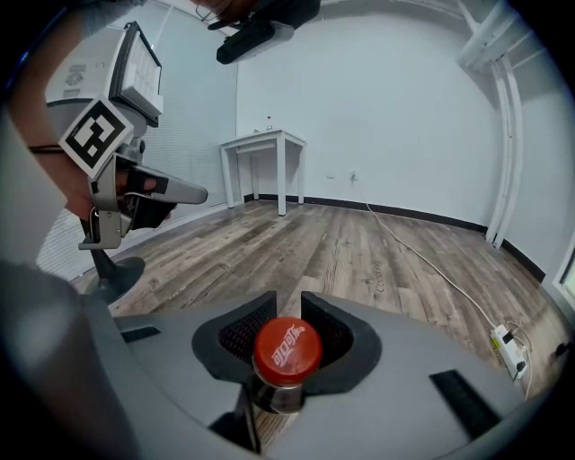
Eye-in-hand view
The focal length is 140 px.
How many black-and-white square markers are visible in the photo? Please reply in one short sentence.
There is one black-and-white square marker visible.
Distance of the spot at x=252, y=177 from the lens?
6.2 ft from the camera.
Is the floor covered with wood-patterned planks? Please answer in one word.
Yes
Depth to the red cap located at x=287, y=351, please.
Roughly 0.2 ft.
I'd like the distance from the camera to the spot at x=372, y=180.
The depth is 4.3 ft.
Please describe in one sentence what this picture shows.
A wide-angle view from a gripper shows a red-topped object between its dark jaws, with a handheld device bearing a square marker on the left and a white table standing against the wall of a bright room.
